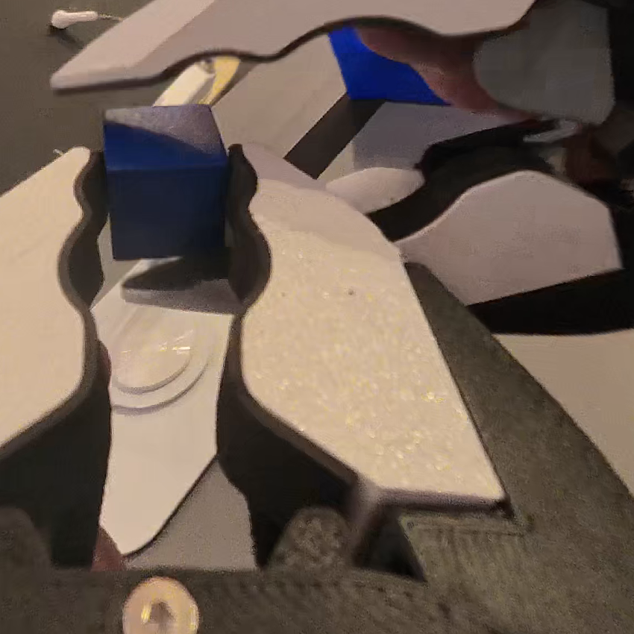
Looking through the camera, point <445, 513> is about 7 centimetres away.
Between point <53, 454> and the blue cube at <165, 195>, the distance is 6 centimetres.
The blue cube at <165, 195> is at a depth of 12 centimetres.
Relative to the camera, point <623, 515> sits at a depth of 7 centimetres.
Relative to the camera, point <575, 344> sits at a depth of 39 centimetres.
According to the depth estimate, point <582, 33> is 12 centimetres from the camera.
